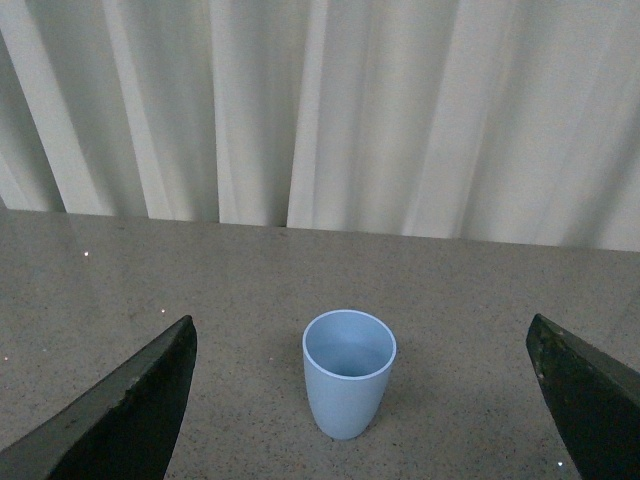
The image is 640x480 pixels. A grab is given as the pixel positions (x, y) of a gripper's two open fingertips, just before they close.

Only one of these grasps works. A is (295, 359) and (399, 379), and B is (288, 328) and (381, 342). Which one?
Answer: A

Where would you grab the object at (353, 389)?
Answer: [[296, 359], [399, 370]]

